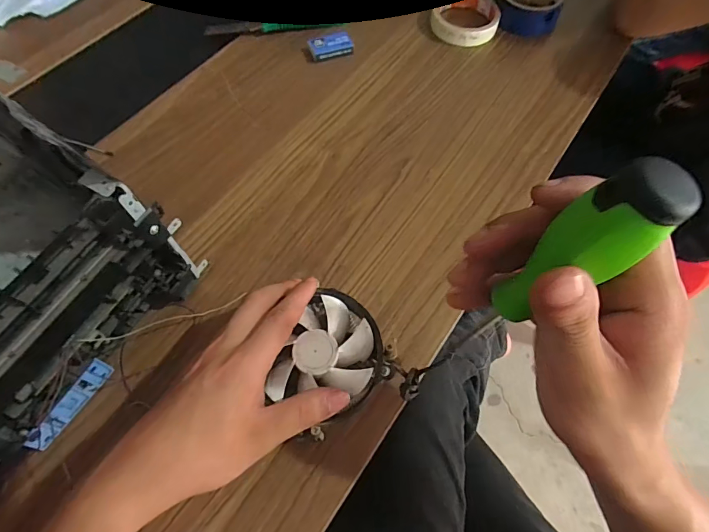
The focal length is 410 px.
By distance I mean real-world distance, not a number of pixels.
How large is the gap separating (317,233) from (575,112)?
0.339 metres

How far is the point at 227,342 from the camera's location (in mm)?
260

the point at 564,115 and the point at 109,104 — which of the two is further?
the point at 109,104

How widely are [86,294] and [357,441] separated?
0.718 ft

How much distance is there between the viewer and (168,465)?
0.716ft

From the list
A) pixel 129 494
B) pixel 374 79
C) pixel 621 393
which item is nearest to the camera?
pixel 621 393

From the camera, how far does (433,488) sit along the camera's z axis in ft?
1.243

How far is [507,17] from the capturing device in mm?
531

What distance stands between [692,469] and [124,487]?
4.083 ft

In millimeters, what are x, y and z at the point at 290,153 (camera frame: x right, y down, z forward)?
(-70, -123, 451)

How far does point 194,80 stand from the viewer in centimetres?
50.1

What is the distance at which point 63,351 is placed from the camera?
27.1 cm

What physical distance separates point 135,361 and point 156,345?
20 mm

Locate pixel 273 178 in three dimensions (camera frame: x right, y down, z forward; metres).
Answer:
(-0.086, -0.093, 0.436)

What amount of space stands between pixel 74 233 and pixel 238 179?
0.677 ft

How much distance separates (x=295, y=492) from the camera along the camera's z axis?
0.305m

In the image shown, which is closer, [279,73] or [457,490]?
[457,490]

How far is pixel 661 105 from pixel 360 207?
1.897 feet

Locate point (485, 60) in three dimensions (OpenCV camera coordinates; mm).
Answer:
(165, -258, 518)

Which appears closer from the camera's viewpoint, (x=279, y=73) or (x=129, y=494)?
(x=129, y=494)

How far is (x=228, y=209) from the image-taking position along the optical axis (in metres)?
0.415

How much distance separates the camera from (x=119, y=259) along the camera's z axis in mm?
273

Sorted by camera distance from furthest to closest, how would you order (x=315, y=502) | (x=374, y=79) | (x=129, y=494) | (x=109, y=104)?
(x=109, y=104), (x=374, y=79), (x=315, y=502), (x=129, y=494)
